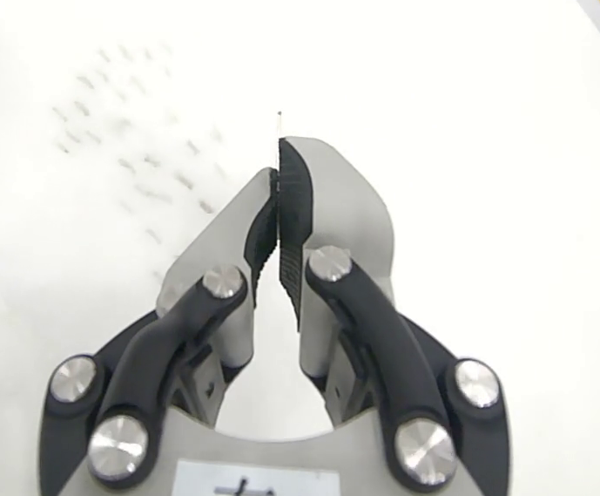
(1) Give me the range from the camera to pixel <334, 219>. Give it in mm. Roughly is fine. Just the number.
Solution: 90
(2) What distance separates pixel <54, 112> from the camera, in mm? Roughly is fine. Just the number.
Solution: 155
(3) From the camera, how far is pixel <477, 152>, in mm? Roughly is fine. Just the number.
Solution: 228
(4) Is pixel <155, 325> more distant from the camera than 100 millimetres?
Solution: no
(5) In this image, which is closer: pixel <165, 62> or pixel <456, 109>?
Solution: pixel <165, 62>
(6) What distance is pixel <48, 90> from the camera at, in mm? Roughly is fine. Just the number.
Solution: 155
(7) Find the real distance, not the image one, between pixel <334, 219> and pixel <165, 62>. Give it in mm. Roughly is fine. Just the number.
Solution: 130
